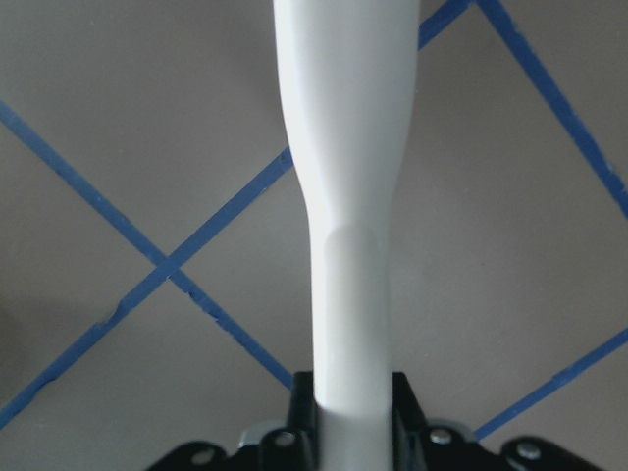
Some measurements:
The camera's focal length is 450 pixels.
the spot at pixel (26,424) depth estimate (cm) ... 32
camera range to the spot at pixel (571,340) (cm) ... 30
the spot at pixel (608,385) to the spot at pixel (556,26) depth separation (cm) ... 7
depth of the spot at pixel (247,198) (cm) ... 27
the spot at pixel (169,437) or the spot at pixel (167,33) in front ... spot at pixel (167,33)
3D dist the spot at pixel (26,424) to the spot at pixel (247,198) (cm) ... 23
